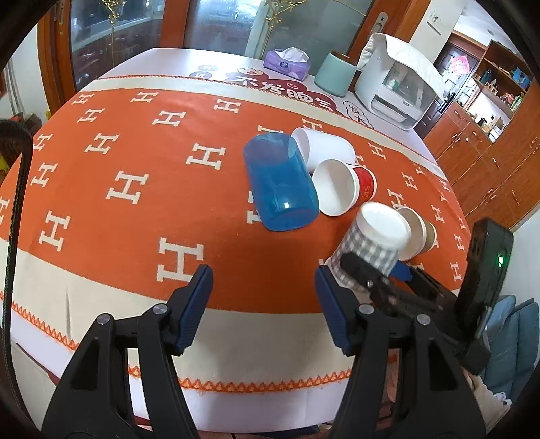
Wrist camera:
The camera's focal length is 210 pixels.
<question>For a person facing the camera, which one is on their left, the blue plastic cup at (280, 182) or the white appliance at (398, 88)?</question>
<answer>The white appliance.</answer>
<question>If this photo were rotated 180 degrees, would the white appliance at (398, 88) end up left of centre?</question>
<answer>Yes.</answer>
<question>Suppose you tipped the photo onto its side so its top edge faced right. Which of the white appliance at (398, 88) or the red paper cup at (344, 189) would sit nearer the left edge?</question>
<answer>The red paper cup.</answer>
